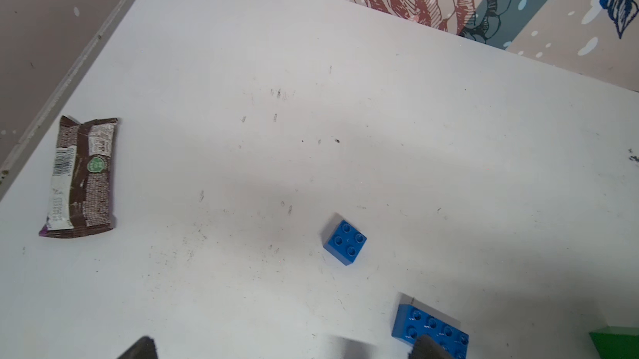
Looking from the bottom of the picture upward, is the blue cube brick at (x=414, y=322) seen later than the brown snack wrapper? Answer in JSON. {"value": "no"}
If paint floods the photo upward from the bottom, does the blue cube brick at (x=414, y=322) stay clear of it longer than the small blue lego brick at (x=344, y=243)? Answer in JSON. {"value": "no"}
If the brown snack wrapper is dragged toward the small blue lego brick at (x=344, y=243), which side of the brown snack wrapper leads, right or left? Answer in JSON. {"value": "right"}
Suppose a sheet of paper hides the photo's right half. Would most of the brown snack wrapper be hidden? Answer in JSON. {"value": "no"}
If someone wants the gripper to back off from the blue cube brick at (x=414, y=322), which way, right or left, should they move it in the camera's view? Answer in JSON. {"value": "left"}
